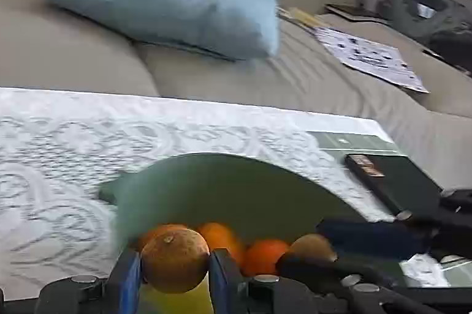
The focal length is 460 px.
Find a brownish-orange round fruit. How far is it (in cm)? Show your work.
Pixel: (175, 257)
Edge pixels: (172, 229), (178, 293)
Size in pixels = √((178 − 172)² + (293 − 229)²) = 64 px
Real size ≈ 2.3 cm
Depth = focal length × real size / size in pixels = 460 × 2.3 / 64 = 16.5 cm
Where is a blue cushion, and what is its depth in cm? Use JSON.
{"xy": [158, 1], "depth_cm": 75.9}
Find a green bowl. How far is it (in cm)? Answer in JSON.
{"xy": [254, 197], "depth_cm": 35.7}
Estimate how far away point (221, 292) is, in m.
0.12
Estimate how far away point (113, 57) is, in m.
0.72
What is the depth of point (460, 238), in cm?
16.9
